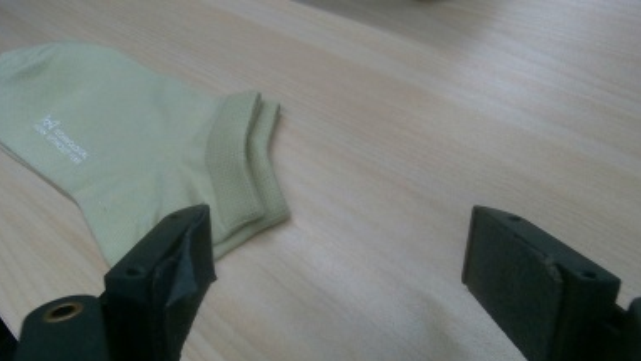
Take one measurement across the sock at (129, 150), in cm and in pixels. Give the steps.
Actual span ~ 12.9 cm
Edges: (15, 158), (268, 141)
Span in the image = sqrt((268 - 15)**2 + (158 - 141)**2) = 254 px
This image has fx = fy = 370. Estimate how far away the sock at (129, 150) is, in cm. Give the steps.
Depth = focal length * actual span / span in the image = 370 * 12.9 / 254 = 18.8 cm
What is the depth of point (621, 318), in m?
0.063
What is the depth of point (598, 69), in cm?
17.7
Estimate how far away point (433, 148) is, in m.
0.161
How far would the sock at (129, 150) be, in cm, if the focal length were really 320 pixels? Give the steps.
Depth = focal length * actual span / span in the image = 320 * 12.9 / 254 = 16.3 cm
